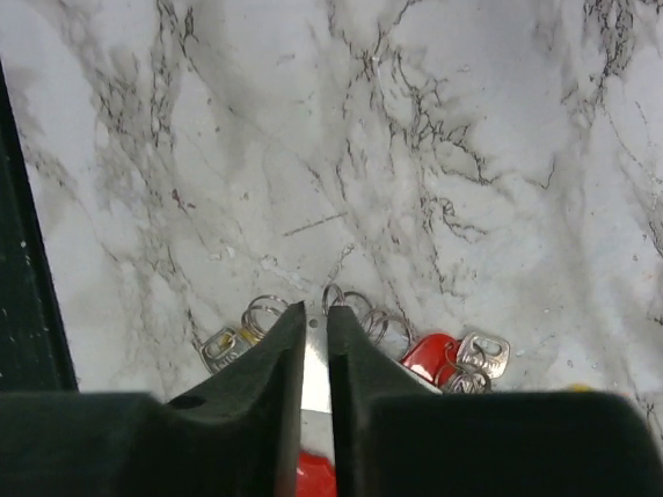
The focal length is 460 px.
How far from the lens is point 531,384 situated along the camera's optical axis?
0.702 ft

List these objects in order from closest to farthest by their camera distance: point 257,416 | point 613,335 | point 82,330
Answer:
point 257,416 < point 613,335 < point 82,330

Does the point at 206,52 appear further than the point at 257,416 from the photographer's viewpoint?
Yes

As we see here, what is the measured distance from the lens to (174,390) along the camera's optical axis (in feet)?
0.747

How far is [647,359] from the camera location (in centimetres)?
21.0

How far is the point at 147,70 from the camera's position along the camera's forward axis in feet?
0.757

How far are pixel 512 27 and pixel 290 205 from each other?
0.137 meters

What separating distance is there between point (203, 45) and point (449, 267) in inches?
6.43

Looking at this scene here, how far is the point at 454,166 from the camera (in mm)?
218

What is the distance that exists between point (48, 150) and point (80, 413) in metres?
0.246

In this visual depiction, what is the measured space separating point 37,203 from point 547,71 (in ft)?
0.858

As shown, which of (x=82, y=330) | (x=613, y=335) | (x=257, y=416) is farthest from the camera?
(x=82, y=330)

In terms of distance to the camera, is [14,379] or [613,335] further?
[14,379]

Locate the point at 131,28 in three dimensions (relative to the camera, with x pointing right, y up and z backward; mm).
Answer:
(-101, 111, -232)

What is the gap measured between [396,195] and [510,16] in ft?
0.332

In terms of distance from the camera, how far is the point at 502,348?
0.215 metres

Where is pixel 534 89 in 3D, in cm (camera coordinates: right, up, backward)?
(9.7, 7.6, -21.6)

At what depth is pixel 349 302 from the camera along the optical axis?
221 millimetres

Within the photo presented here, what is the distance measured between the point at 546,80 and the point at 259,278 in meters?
0.168

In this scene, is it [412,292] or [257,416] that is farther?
[412,292]

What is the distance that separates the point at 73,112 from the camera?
23.4cm

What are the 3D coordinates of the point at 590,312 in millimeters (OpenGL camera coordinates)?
(123, -30, -212)

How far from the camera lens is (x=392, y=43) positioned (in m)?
0.221
